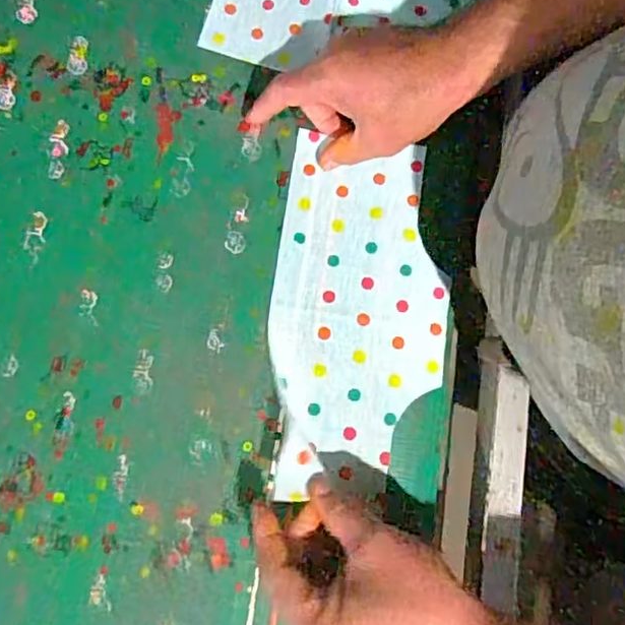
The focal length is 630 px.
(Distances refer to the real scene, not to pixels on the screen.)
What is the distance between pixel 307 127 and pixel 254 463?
26.1cm

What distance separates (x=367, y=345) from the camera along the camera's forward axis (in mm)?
481

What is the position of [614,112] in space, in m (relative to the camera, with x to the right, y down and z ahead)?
(0.147, -0.098, 0.288)

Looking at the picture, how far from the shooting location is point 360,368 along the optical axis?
47.9 cm

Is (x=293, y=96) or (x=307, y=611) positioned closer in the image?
(x=307, y=611)

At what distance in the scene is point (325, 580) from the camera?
1.289ft

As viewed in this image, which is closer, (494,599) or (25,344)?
(494,599)

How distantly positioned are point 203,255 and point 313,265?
0.086 metres

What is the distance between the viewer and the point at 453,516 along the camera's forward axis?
1.419ft

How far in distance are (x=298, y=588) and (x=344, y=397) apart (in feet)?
0.441

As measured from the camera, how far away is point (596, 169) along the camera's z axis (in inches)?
11.51

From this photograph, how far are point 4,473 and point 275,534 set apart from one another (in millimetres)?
209

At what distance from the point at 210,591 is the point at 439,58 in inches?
15.76

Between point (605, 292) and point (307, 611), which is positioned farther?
point (307, 611)

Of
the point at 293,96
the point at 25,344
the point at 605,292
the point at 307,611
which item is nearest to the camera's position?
the point at 605,292

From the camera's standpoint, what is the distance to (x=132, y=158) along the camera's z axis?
0.495m

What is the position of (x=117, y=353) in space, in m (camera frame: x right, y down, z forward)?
(-0.145, 0.027, 0.483)

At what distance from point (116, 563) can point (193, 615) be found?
65mm

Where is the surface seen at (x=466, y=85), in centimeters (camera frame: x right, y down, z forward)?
(10.4, -15.3, 40.1)

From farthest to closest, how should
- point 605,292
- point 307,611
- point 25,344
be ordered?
point 25,344
point 307,611
point 605,292

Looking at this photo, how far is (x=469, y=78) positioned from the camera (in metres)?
0.397

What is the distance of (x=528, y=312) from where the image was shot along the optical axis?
343 mm

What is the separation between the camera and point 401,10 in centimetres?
49.7
